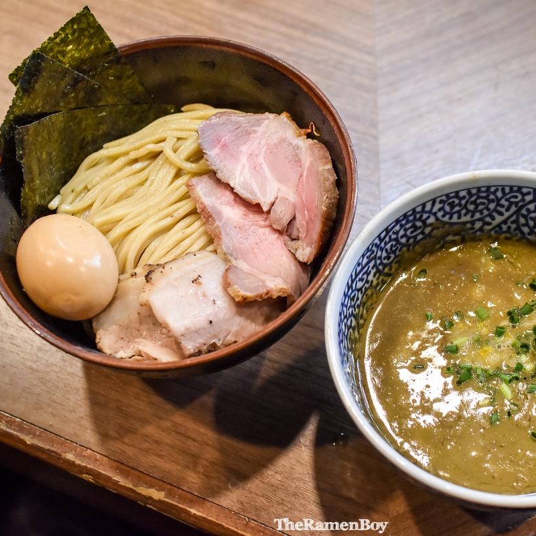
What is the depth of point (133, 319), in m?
0.373
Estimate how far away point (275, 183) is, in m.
0.405
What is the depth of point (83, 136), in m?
0.413
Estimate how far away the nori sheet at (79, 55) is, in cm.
39.8
